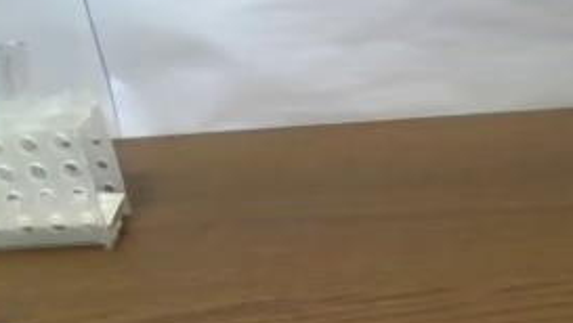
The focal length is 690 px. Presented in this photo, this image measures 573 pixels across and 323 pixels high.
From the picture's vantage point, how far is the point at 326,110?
64.3 cm

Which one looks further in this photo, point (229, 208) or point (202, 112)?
point (202, 112)

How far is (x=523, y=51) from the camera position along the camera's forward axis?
0.60 m

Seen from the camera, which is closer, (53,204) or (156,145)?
(53,204)

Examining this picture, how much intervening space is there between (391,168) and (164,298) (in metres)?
0.22

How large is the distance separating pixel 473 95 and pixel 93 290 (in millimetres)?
372

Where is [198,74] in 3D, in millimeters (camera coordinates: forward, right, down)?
(636, -75, -75)

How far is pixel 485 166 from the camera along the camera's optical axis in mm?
538

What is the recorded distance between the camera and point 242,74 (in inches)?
24.91

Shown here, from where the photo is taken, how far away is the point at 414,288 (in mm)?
407

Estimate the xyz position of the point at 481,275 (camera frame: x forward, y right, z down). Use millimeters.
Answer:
(410, 121, 70)

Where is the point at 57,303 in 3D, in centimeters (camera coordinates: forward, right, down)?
(44.0, -14.1, 8.9)

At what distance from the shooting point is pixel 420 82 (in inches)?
24.56

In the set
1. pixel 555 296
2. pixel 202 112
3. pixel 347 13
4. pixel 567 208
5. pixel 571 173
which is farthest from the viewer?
pixel 202 112

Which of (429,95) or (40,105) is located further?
(429,95)

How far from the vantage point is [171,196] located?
0.55 metres

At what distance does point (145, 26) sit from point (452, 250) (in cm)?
33.5

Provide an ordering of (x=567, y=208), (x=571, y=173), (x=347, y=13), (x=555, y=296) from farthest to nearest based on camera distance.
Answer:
(x=347, y=13) → (x=571, y=173) → (x=567, y=208) → (x=555, y=296)

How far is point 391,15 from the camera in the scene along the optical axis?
601 millimetres

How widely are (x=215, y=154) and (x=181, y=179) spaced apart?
47 millimetres

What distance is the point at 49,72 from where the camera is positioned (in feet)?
2.11

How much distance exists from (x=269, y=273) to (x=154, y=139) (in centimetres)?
25.7

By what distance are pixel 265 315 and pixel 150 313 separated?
71 mm
